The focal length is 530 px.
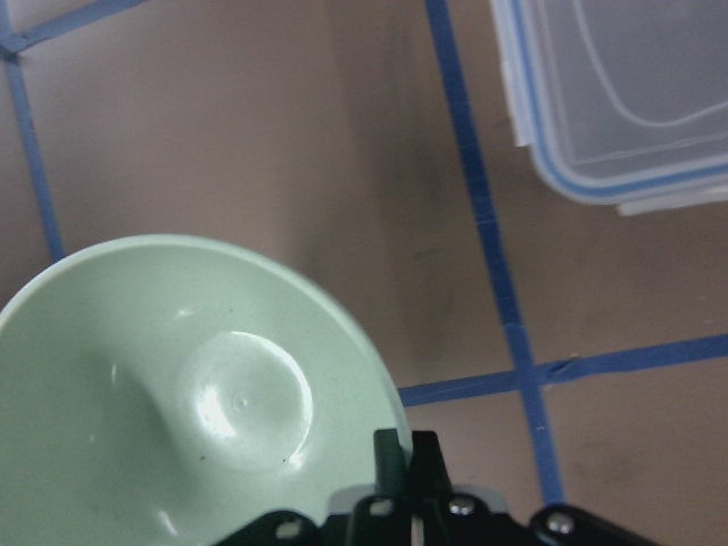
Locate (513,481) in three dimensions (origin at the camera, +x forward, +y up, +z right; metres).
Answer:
(0.264, -0.104, 0.074)

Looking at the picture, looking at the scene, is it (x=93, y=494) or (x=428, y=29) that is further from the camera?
(x=428, y=29)

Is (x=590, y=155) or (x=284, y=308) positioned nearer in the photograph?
(x=284, y=308)

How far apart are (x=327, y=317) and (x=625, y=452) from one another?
0.17m

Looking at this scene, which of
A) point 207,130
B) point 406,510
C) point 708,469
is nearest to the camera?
point 406,510

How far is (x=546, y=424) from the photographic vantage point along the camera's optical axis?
258 millimetres

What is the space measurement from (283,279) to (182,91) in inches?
7.34

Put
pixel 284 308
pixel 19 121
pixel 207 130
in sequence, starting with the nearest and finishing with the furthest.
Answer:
pixel 284 308, pixel 207 130, pixel 19 121

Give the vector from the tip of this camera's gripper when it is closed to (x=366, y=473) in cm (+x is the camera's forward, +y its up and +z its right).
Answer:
(2.8, -1.4, -1.2)

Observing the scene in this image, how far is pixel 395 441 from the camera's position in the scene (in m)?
0.15

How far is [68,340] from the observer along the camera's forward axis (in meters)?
0.18

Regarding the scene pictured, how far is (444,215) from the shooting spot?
0.26 metres

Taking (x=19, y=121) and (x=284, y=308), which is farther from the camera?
(x=19, y=121)

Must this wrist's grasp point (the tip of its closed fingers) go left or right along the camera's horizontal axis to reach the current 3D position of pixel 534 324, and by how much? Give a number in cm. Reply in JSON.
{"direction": "right", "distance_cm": 6.9}

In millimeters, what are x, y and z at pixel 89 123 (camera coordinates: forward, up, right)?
(310, 88, -163)

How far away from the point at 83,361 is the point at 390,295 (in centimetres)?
14.2

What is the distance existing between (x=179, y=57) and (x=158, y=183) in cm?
7.0

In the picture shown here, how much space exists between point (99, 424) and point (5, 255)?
20.1 centimetres

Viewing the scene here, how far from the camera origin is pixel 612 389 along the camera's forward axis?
0.25 metres

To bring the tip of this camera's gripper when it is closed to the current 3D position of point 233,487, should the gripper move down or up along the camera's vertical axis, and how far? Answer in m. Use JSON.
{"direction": "down", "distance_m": 0.025}

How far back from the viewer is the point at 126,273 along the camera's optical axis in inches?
6.78

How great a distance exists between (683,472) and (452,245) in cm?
15.0

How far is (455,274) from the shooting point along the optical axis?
10.35 inches

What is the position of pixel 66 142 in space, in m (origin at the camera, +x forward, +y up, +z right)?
(0.315, 0.078, -0.179)

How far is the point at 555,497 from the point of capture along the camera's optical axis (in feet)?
0.85

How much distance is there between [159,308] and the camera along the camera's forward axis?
0.615ft

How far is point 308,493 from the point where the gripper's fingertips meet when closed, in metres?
0.06
